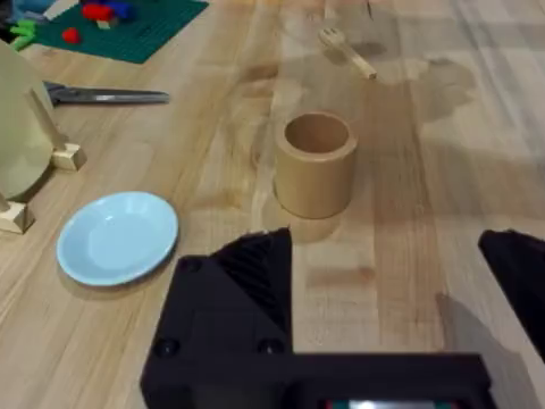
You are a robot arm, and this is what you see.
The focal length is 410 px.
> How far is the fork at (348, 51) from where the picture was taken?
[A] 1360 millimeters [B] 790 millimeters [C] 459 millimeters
C
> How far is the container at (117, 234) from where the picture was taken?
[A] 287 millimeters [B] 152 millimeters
A
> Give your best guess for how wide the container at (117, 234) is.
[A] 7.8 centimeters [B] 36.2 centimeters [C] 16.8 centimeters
A
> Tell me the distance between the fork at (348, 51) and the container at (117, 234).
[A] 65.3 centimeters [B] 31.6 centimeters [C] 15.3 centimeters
B
